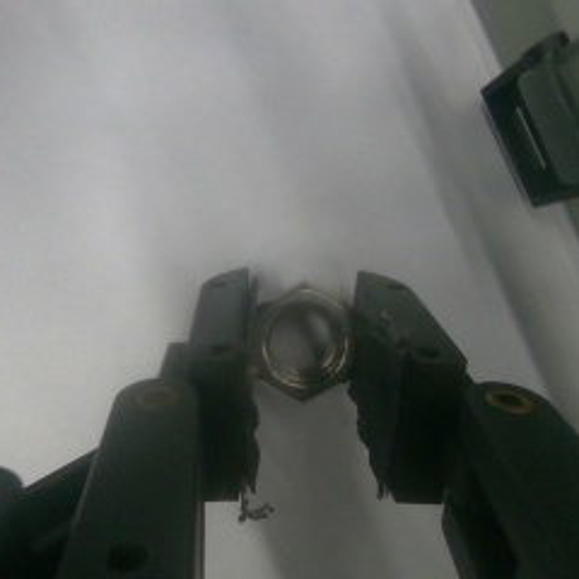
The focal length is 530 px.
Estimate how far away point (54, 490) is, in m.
0.06
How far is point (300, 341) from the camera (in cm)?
10.0
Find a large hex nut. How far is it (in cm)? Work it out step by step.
Pixel: (302, 343)
Edges: (301, 288), (301, 399)
Span in the image = 399 - 288 = 111 px
Real span: about 2.0 cm
Distance = focal length * real span / span in the image = 530 * 2.0 / 111 = 9.5 cm
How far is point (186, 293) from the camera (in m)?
0.11
